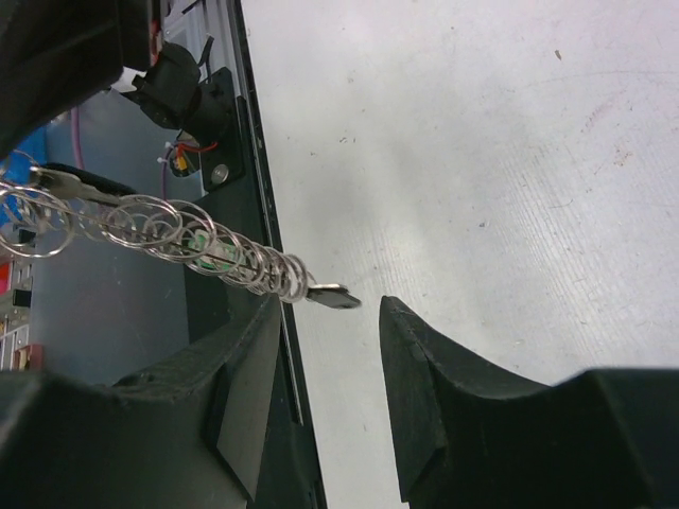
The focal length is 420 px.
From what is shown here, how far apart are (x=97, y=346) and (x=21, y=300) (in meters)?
0.23

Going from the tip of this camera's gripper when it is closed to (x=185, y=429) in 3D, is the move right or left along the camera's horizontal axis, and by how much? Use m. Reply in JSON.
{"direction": "left", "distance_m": 0.018}

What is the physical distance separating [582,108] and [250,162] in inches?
15.15

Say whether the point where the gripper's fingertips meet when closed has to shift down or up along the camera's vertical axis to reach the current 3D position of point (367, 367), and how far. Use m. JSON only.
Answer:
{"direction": "down", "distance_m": 0.094}

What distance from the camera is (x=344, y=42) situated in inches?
21.36

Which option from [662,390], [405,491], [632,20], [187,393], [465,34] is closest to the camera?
[662,390]

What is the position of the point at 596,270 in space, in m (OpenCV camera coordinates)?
(0.214, 0.015, 0.342)

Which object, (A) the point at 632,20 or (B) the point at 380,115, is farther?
(B) the point at 380,115

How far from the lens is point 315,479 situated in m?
0.41

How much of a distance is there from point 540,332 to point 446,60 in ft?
1.01

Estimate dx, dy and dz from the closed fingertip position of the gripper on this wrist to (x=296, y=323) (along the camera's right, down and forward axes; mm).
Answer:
(-42, 60, 315)

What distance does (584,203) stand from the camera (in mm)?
360

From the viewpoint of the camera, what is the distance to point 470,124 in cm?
42.9

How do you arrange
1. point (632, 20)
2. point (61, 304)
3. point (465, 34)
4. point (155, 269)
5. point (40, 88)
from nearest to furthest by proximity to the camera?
point (40, 88)
point (632, 20)
point (465, 34)
point (155, 269)
point (61, 304)

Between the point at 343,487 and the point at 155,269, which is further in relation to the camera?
the point at 155,269

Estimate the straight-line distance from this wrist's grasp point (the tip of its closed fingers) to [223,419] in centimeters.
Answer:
7.6

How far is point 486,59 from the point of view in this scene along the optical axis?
1.443 feet

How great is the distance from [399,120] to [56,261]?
641mm

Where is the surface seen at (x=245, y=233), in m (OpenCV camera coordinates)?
(-0.117, -0.025, 0.535)

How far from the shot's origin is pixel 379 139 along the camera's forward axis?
477 mm

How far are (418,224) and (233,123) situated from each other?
0.32m

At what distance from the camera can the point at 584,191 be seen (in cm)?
36.2

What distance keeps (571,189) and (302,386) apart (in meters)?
0.32

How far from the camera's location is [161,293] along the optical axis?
22.79 inches

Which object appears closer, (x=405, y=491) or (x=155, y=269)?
(x=405, y=491)

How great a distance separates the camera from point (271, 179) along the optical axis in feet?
1.77

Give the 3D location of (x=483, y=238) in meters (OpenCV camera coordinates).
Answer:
(0.137, -0.014, 0.393)
